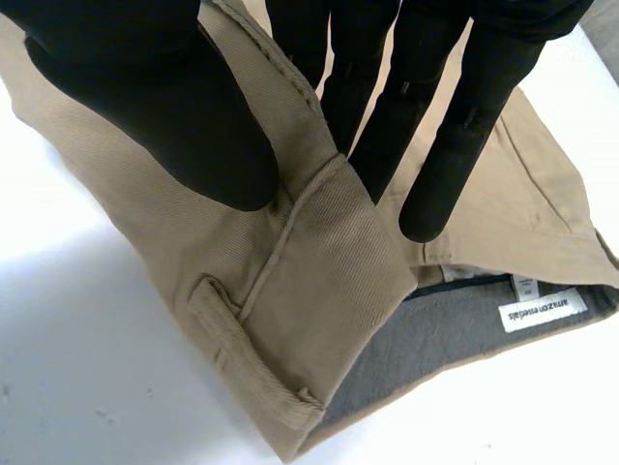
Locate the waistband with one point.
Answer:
(319,281)

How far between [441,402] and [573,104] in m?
0.424

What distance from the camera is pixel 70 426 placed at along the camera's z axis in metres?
0.133

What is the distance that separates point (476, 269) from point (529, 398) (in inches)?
3.36

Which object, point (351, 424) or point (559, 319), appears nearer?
point (351, 424)

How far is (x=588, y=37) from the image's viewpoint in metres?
0.595

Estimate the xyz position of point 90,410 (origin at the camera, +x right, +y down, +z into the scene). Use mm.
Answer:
(-79, 66, 137)

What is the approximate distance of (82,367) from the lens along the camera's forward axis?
14.1cm

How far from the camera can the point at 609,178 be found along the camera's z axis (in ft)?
1.382

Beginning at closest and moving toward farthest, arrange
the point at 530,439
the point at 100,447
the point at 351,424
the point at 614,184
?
the point at 100,447 → the point at 351,424 → the point at 530,439 → the point at 614,184

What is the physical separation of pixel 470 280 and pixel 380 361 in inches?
3.70

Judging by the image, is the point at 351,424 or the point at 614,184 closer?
the point at 351,424

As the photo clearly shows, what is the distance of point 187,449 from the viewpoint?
0.146 meters

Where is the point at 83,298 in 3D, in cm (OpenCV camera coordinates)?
(-8.7, 2.7, 14.9)

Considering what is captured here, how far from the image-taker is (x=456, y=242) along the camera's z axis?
0.820ft

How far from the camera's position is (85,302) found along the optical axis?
0.148 metres

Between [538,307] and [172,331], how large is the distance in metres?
0.246

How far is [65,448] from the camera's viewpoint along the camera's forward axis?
131mm
